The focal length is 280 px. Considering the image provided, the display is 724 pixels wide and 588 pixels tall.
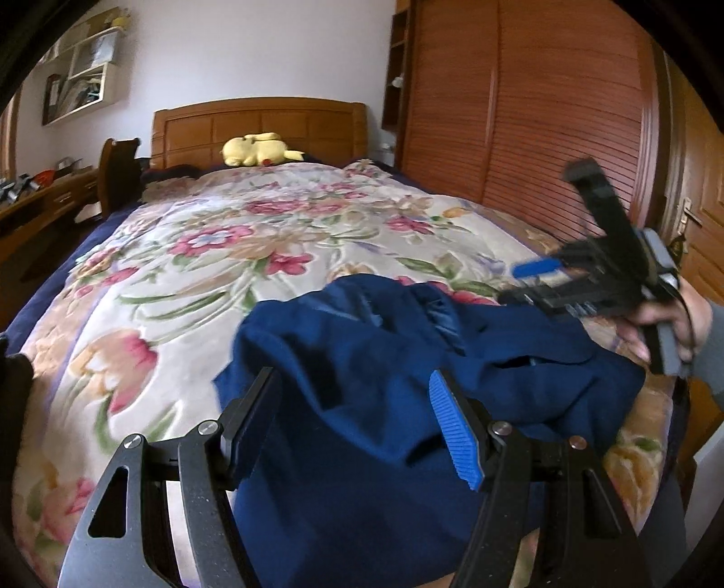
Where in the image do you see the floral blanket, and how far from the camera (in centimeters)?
(190, 281), 40.5 centimeters

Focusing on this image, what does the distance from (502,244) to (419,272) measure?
29.9cm

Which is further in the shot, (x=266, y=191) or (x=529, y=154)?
(x=266, y=191)

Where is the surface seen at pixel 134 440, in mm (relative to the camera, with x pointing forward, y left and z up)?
(60, 70, -43)

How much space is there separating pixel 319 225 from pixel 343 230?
8.4cm

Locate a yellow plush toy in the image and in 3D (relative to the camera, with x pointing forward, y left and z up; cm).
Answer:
(258,149), at (131.8, 52.9, 85.9)

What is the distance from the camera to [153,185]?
40.30 inches

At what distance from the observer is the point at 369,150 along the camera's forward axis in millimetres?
1830

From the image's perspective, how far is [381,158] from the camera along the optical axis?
6.181 feet

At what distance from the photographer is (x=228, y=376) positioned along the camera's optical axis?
0.728ft

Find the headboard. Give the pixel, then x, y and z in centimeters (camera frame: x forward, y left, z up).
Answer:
(258,122), at (138.2, 58.6, 111.9)

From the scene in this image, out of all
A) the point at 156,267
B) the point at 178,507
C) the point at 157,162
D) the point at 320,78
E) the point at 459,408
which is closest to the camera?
the point at 459,408

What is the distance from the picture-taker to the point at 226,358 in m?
0.273

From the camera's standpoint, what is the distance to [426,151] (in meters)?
1.340

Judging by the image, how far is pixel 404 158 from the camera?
5.089 feet

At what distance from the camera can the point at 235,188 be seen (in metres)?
1.095

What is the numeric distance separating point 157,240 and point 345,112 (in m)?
1.611

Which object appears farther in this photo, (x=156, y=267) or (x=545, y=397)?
(x=156, y=267)

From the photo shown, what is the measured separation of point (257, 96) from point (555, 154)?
1.655m

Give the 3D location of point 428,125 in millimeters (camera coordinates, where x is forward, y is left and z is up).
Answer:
(1264, -409, 984)
